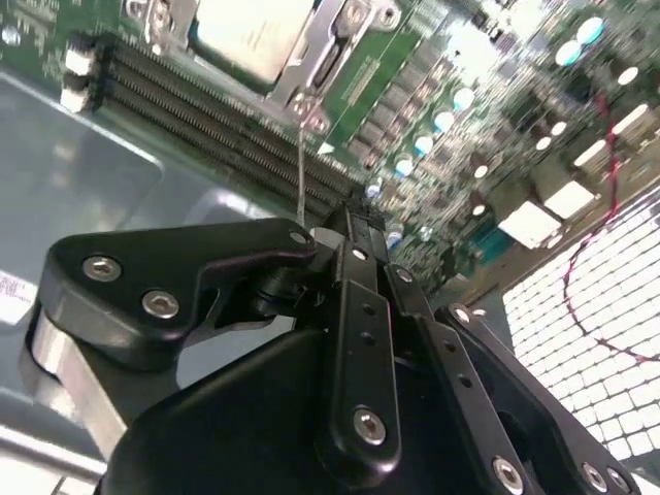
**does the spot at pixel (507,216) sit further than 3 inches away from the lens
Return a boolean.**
true

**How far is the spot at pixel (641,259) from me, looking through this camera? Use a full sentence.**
Judging by eye, the spot at pixel (641,259) is 5.7 inches from the camera.

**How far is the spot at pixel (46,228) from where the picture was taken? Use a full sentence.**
The spot at pixel (46,228) lies at roughly 6.5 inches from the camera.

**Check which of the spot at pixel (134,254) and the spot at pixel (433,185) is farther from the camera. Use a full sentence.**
Between the spot at pixel (134,254) and the spot at pixel (433,185), the one lying at greater depth is the spot at pixel (433,185).

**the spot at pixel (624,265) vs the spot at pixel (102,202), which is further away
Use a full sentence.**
Of the two, the spot at pixel (624,265) and the spot at pixel (102,202), the farther is the spot at pixel (102,202).

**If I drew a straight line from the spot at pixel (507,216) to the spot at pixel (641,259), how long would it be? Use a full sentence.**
As the crow flies, the spot at pixel (507,216) to the spot at pixel (641,259) is 2.1 inches.

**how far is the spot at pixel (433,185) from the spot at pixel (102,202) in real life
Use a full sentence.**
The real-world distance between the spot at pixel (102,202) and the spot at pixel (433,185) is approximately 6.3 inches.

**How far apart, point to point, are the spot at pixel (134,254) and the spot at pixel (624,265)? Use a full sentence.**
The vector from the spot at pixel (134,254) to the spot at pixel (624,265) has a length of 6.5 inches.

